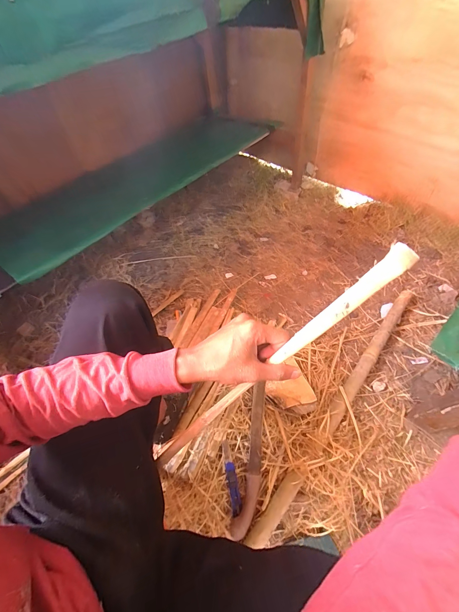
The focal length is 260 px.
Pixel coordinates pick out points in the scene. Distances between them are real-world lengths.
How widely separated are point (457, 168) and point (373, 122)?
41.2 centimetres

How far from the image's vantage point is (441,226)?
1.144 meters

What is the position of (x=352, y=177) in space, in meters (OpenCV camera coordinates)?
(0.665, -0.696, 1.400)

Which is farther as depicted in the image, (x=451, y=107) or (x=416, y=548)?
(x=451, y=107)

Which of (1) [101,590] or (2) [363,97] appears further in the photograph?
(2) [363,97]

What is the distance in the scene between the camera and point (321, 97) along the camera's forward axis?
1.220 m

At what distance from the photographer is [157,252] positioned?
1.177 m

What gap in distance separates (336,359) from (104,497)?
28.06 inches

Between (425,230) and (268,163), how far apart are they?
2.933 ft

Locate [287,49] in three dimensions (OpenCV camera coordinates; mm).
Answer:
(252, -1106, 1115)

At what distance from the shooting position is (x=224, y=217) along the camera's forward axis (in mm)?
1292

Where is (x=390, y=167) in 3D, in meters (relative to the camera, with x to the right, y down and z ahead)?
(0.778, -0.671, 1.252)

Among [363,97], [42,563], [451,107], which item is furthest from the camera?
[363,97]

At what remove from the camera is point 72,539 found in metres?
0.316

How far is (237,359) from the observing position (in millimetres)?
291

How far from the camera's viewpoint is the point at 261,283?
1068 mm

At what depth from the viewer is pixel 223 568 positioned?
33.3cm

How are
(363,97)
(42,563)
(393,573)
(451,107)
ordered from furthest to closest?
(363,97) → (451,107) → (42,563) → (393,573)

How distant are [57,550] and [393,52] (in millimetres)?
1693

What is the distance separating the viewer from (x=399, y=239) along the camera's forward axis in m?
1.165

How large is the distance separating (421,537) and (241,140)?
1.463 m

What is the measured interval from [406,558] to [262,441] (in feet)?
1.791
